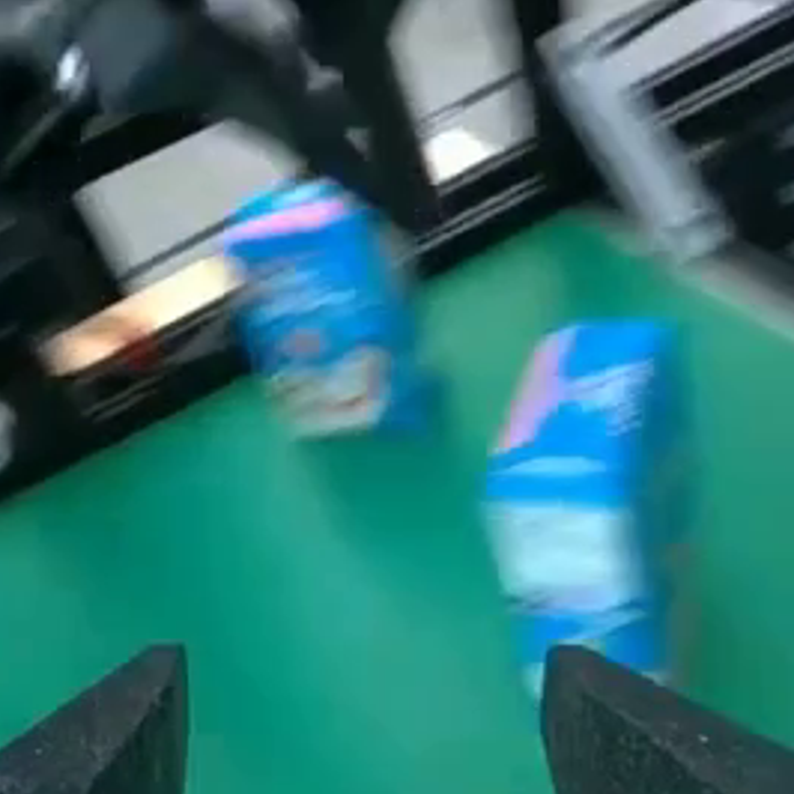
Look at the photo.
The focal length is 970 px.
the blue box at (326, 323) end-to-end length ... 12.7 centimetres
gripper opening for the blue box at (326, 323) ... 8.3 centimetres
